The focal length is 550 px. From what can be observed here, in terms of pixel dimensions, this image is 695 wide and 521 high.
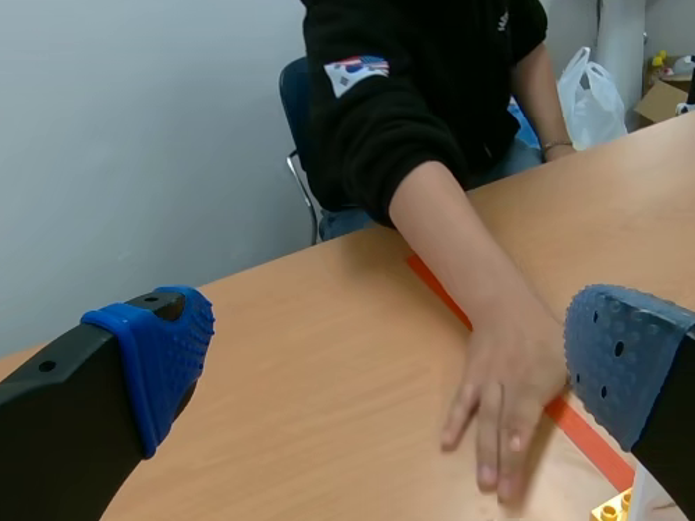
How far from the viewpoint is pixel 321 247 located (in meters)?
0.668

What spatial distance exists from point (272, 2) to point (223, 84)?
0.597 ft

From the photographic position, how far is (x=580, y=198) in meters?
0.657

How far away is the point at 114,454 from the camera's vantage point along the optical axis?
0.091 m

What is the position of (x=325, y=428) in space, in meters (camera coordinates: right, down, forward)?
(-0.018, 0.136, 0.438)

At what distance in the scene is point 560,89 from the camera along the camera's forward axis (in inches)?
74.50

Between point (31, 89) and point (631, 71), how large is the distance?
7.001 feet

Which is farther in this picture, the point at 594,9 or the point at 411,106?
the point at 594,9

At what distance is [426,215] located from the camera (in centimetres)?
52.7

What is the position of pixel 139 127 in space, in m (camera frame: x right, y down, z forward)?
(-0.344, -0.221, 0.912)

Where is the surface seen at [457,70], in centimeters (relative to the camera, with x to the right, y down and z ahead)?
(15.8, -27.4, 79.8)

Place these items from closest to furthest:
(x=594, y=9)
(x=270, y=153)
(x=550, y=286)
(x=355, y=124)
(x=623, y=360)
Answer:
(x=623, y=360)
(x=550, y=286)
(x=355, y=124)
(x=270, y=153)
(x=594, y=9)

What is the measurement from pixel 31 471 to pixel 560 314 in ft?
1.613

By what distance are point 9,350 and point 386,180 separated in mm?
676

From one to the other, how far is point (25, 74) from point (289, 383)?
615 mm

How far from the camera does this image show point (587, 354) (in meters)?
0.110

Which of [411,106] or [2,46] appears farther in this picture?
[2,46]

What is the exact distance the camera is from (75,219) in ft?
2.863

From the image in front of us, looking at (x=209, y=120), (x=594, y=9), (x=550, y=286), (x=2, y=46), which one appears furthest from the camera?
(x=594, y=9)

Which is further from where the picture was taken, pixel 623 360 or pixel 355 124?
pixel 355 124

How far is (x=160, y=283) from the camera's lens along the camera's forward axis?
3.341 feet

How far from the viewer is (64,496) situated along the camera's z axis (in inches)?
3.15

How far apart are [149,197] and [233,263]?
0.239 metres
